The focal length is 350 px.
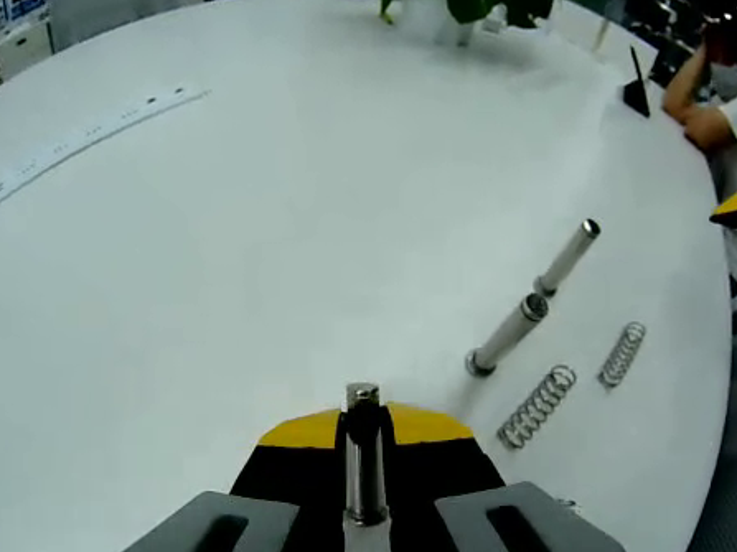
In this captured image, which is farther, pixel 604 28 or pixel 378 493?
pixel 604 28

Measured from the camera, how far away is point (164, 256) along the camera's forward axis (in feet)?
0.612

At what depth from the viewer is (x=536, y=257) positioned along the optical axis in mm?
226

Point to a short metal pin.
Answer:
(361, 449)

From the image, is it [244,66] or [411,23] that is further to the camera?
[411,23]

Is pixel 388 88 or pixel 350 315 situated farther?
pixel 388 88

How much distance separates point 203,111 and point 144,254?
0.180m

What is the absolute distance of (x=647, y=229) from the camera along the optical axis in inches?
10.73

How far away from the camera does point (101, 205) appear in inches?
7.95

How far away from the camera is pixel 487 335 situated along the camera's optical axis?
186 millimetres

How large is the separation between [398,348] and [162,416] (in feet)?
0.400

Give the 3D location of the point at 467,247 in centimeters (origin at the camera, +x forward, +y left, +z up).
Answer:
(22.2, -6.5, 1.8)

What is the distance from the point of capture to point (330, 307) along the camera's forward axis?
0.605ft

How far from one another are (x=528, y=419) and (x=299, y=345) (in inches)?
4.85

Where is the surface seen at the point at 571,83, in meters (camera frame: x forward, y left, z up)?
(0.521, -0.401, 0.363)

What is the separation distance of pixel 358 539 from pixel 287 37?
594 millimetres

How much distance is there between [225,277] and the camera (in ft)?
0.607

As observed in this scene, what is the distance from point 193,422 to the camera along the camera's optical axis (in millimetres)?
137
